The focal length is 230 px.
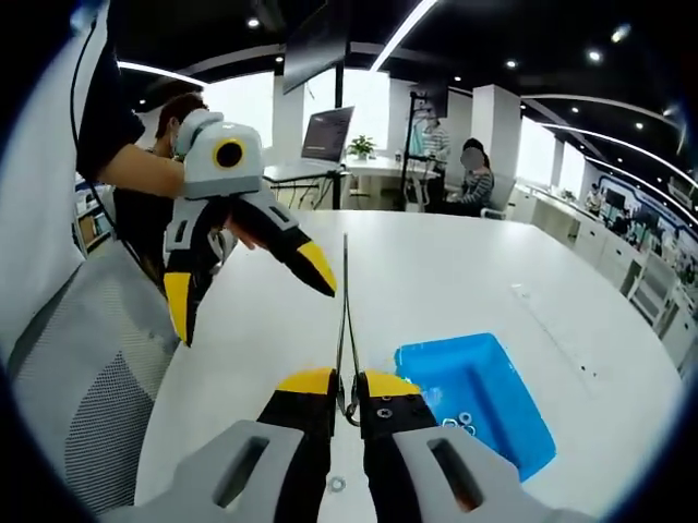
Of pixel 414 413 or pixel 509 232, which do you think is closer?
pixel 414 413

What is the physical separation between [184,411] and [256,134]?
11.22 inches

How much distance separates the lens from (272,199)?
0.208 m

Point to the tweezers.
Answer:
(345,316)

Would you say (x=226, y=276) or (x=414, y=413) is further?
(x=226, y=276)

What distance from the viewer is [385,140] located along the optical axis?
3889 mm

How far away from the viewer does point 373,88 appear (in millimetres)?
3375

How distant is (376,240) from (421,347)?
0.368 meters

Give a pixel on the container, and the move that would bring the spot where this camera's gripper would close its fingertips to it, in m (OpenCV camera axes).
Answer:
(492, 381), offset (0.153, 0.067, 0.070)

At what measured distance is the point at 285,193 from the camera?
13.269 ft

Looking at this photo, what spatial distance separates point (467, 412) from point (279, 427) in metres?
0.220

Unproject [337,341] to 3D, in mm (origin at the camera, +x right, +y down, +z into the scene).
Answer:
(-16, 94, 277)

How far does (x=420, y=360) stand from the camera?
0.213m

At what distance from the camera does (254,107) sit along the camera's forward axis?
11.209 feet

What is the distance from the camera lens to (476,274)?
43.0 centimetres

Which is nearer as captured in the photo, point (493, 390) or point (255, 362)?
point (493, 390)

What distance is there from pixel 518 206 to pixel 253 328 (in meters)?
3.446

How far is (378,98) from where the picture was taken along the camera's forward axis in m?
3.484

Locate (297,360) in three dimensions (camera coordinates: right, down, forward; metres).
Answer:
(-0.062, 0.110, 0.249)
